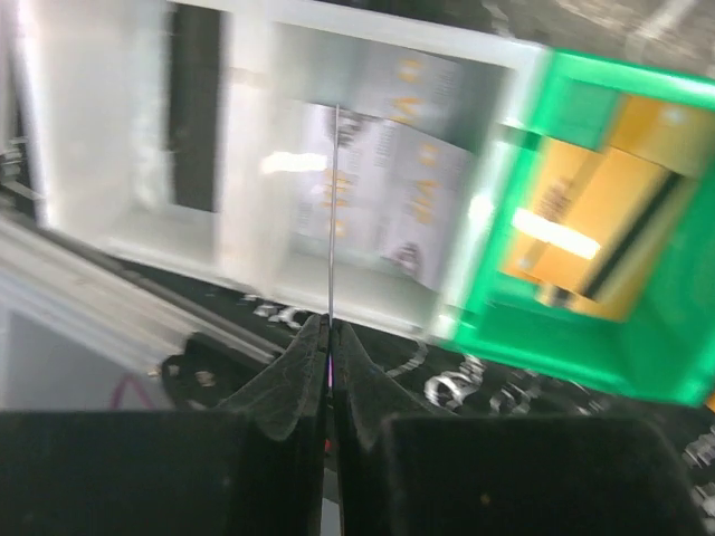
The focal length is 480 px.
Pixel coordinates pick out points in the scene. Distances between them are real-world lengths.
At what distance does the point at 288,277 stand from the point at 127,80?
0.16 meters

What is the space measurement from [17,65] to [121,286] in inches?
7.01

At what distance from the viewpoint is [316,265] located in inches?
12.72

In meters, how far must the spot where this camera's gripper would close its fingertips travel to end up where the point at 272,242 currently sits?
0.15

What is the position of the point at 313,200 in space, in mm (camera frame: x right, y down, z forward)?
(-29, -43, 311)

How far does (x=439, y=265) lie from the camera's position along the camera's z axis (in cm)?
28.4

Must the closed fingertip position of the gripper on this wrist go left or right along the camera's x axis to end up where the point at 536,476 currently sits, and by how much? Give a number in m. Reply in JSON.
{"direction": "right", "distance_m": 0.021}

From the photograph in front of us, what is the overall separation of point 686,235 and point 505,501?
0.945 ft

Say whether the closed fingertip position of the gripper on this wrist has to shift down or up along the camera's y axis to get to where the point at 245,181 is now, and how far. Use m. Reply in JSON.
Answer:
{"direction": "up", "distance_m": 0.063}

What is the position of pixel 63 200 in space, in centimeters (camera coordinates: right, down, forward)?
(-17.0, -3.9, 27.0)

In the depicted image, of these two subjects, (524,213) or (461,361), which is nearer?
(524,213)

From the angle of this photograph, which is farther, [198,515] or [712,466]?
[712,466]

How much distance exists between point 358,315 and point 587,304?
5.64 inches

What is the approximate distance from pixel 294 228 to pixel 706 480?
34.6 centimetres

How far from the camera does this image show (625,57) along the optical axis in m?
0.25

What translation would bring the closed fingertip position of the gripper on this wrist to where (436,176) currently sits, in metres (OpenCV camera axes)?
(0.052, -0.070, 0.122)

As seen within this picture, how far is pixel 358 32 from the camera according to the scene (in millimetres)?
197

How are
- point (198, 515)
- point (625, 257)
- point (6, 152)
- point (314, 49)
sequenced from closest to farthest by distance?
point (198, 515), point (314, 49), point (625, 257), point (6, 152)

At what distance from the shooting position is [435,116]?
276 millimetres

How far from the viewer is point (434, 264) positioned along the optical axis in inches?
11.34

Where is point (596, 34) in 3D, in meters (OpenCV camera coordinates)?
(0.120, -0.118, 0.248)

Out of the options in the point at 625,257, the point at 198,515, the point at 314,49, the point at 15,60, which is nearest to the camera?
the point at 198,515

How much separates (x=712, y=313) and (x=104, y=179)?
1.121 ft

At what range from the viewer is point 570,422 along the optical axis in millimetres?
34

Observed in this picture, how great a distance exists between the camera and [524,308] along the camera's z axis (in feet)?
1.03

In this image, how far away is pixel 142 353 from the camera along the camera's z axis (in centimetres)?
41.8

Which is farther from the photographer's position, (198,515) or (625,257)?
(625,257)
